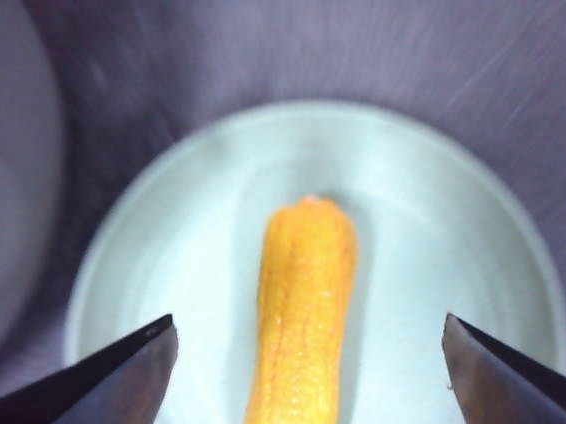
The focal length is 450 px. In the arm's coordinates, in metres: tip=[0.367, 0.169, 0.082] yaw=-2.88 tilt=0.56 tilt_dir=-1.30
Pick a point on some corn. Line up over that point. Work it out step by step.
Corn: at (304, 329)
Where the gripper would land: (309, 326)
Gap right in the image ≈ -0.002 m
Gap up in the image ≈ 0.000 m
Image right, in the arm's axes = (cos(yaw), sin(yaw)) = (cos(-2.88), sin(-2.88)) = (-0.966, -0.259)
Image up, in the arm's axes = (-sin(yaw), cos(yaw)) = (0.259, -0.966)
Move = gap right × image right + gap up × image up = -0.002 × (-0.966, -0.259) + 0.000 × (0.259, -0.966) = (0.002, 0.001) m
Target = tip + move = (0.367, 0.169) + (0.002, 0.001) = (0.369, 0.170) m
Distance to move = √(0.002² + 0.001²) = 0.002 m
Already lined up (within 0.02 m)? 0.002 < 0.02, so yes
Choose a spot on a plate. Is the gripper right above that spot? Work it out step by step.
Plate: at (453, 200)
Where the gripper would land: (309, 326)
Gap right in the image ≈ 0.063 m
Gap up in the image ≈ 0.057 m
Image right, in the arm's axes = (cos(yaw), sin(yaw)) = (cos(-2.88), sin(-2.88)) = (-0.966, -0.259)
Image up, in the arm's axes = (-sin(yaw), cos(yaw)) = (0.259, -0.966)
Move = gap right × image right + gap up × image up = 0.063 × (-0.966, -0.259) + 0.057 × (0.259, -0.966) = (-0.046, -0.071) m
Target = tip + move = (0.367, 0.169) + (-0.046, -0.071) = (0.321, 0.098) m
Distance to move = √((-0.046)² + (-0.071)²) = 0.085 m
Lined up (within 0.02 m)? 0.085 ≥ 0.02, so no
